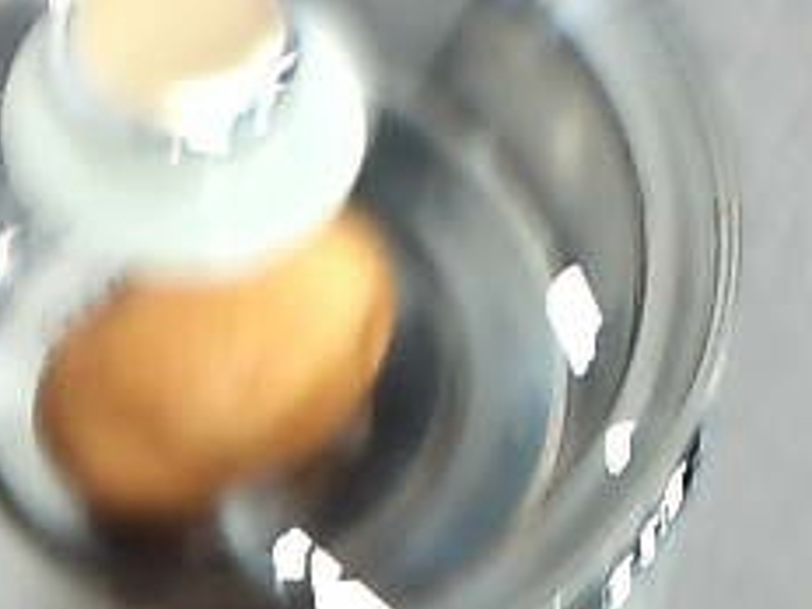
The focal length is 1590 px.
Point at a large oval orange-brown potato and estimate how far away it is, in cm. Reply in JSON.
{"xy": [194, 390], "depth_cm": 38.0}
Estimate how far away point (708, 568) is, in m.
0.48
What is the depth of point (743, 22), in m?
0.54
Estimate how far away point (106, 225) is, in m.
0.31
